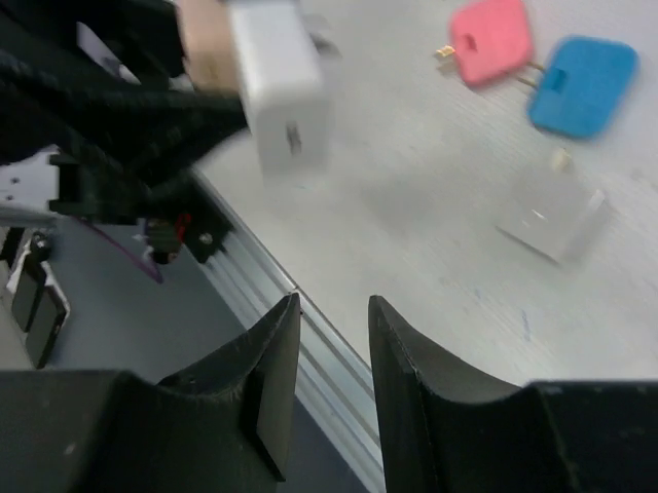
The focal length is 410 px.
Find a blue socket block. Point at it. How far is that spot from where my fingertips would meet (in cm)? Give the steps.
Where the fingertips would meet: pixel (333, 301), depth ≈ 14.9 cm
Blue socket block: pixel (590, 71), depth ≈ 28.0 cm
Ahead = object depth - fingertip depth = 28.0 - 14.9 = 13.1 cm
Right of the fingertips ≈ 17.9 cm
Down from the fingertips ≈ -14.5 cm
Distance = √(ahead² + right² + down²) = √(13.1² + 17.9² + (-14.5)²) = 26.5 cm
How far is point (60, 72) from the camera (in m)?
0.154
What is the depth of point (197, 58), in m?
0.177
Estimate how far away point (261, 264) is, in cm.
46.5
